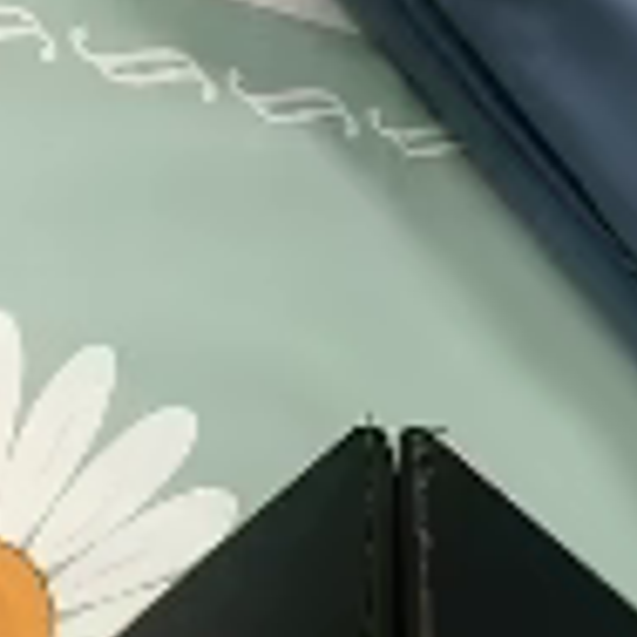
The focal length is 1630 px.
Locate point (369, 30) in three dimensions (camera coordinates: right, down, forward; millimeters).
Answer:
(11, -63, 352)

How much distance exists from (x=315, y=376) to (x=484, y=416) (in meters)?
0.045

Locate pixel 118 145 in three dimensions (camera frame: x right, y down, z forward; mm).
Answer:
(-39, -34, 321)

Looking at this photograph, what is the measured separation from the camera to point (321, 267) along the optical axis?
344 mm

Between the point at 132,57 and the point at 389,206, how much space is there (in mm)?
66

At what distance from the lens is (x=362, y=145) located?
1.150 ft

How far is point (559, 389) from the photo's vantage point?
1.234 ft

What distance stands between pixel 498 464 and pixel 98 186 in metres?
0.112

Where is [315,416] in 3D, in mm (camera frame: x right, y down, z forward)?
(-1, 20, 342)

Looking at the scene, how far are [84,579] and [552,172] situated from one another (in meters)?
0.143

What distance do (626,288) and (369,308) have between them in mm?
73

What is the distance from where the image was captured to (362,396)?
349 mm

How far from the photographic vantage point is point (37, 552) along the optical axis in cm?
31.0

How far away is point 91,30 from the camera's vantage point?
1.047 feet

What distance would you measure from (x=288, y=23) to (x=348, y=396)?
0.080 meters

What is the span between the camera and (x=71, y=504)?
1.030 feet

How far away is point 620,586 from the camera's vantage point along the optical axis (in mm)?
385

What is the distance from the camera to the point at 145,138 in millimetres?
324
